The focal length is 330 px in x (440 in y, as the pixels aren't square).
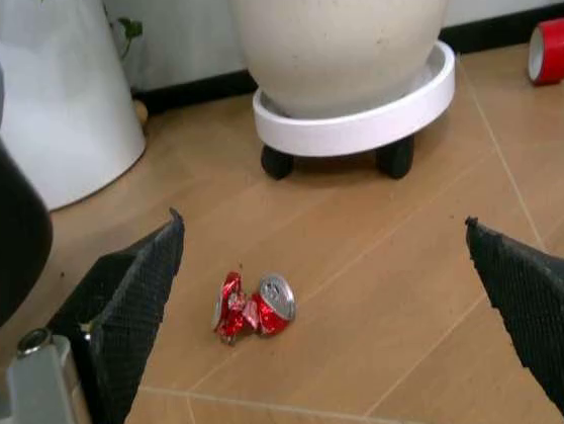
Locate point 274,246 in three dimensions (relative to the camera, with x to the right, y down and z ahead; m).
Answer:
(-0.011, 0.042, 0.532)

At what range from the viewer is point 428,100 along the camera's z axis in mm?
529

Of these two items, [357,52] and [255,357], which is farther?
[357,52]

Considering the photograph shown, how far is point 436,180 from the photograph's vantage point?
54.7 cm

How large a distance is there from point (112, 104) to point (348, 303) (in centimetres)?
74.7

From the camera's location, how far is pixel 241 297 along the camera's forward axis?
0.385 metres

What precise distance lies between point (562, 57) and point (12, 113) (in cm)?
116.5

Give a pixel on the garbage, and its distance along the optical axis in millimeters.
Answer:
(254,304), 395 millimeters

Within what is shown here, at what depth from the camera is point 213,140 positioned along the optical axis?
36.28 inches

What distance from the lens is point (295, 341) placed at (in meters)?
0.394

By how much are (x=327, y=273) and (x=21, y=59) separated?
0.740 m

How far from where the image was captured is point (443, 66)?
0.590 metres

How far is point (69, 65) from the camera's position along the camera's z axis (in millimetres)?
761

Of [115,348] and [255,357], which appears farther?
[255,357]

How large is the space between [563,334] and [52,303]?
0.694m

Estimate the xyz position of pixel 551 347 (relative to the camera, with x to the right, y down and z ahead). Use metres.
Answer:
(0.071, 0.027, 0.082)

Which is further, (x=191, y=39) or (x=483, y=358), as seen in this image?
(x=191, y=39)

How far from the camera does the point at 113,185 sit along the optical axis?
0.871 meters
